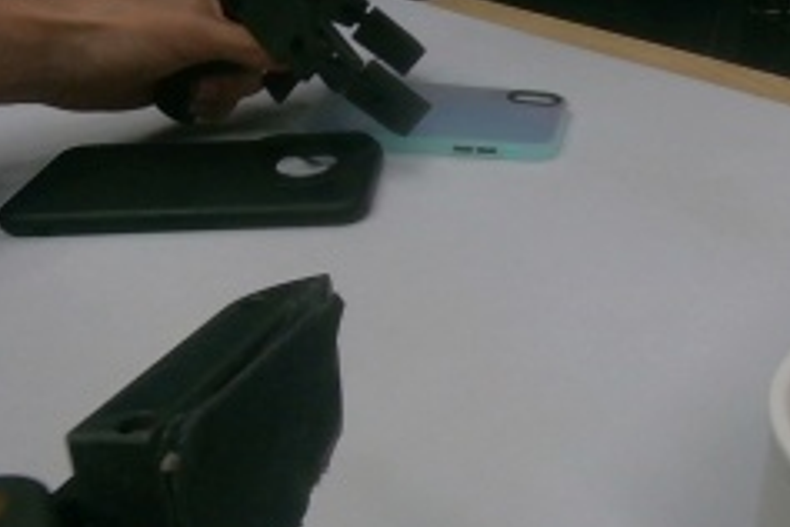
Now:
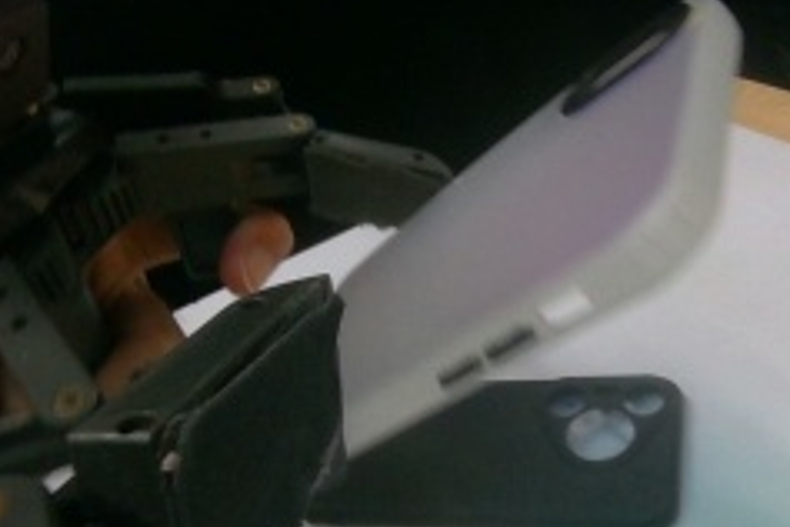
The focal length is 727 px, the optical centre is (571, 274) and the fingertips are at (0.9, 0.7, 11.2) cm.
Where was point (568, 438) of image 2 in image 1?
[277, 166]
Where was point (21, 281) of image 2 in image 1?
out of view
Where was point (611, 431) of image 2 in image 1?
[313, 163]
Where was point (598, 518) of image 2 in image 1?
[296, 207]
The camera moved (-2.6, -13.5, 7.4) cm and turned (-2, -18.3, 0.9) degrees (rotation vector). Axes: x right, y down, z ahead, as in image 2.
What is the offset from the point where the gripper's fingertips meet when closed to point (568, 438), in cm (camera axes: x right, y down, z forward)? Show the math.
Same point in image 1: (277, 166)
Lens distortion: small
With the camera's turn undone = (277, 166) rotated by (2, 18.3, -0.9) degrees = (521, 151)
Shift in y = 151 - 438 = -287 px
Pixels from centre = 151 - 274 = -123 px
Depth = (focal length * move down - pixels from centre * move ahead) / shift = (727 * (-13.5) - (-123) * 7.4) / (-287) = (-9814.5 - (-910.2)) / (-287) = -8904.3 / (-287) = 31.0 cm
Right of the camera = (x - centre x) * depth / focal length = (568 - 571) * 31.0 / 727 = -0.1 cm
Down from the camera = (y - centre y) * depth / focal length = (438 - 274) * 31.0 / 727 = 7.0 cm
From the fingertips = (right, down, depth) - fingertips = (-0.1, 7.0, 31.0) - (0.9, 0.7, 11.2) = (-1.0, 6.3, 19.8) cm
Between the fingers? no
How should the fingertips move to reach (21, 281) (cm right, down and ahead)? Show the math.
Same point in image 1: out of view, so can't triangulate
Depth by eye ≈ 15.0 cm
Right of the camera ≈ -11.5 cm
Down from the camera ≈ 0.1 cm
From the fingertips = (right, down, depth) - fingertips = (-11.5, 0.1, 15.0) - (0.9, 0.7, 11.2) = (-12.4, -0.6, 3.8) cm
Between the fingers? no
